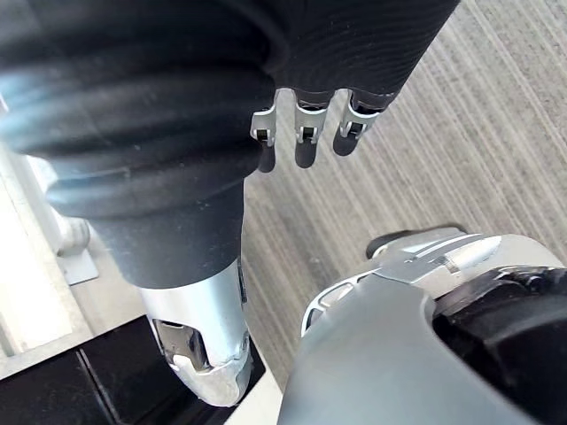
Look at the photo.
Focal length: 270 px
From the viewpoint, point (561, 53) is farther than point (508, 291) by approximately 332 mm.
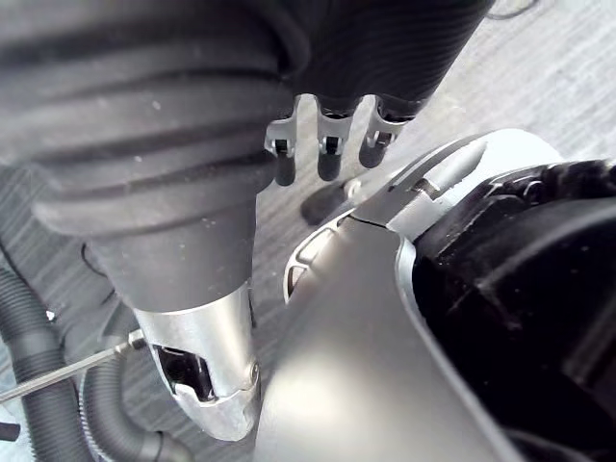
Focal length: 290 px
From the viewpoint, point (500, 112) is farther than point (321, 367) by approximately 469 mm.
